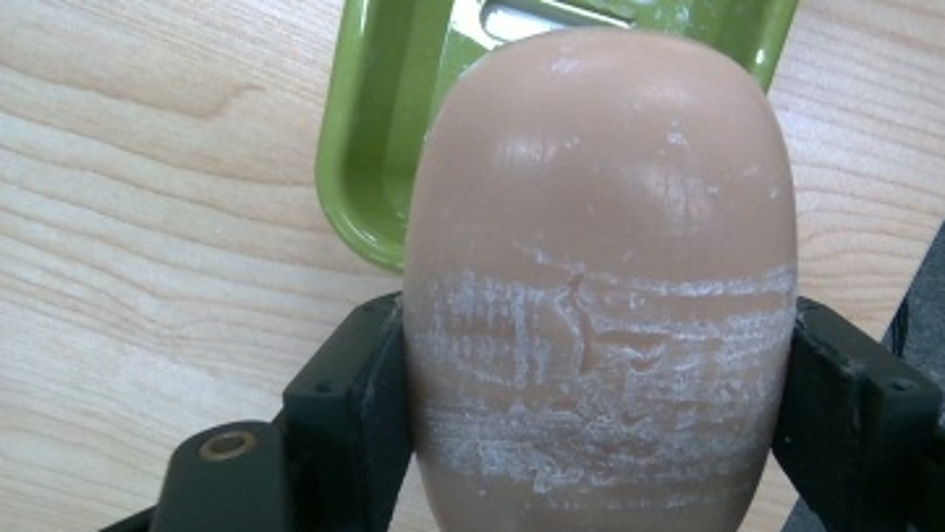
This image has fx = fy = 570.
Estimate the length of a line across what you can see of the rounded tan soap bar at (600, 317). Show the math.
Real span ≈ 5.5 cm
Edges: (404, 317), (791, 317)
Apparent span = 791 - 404 = 387 px
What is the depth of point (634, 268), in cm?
7.0
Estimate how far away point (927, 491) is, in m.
0.068
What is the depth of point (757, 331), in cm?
7.7
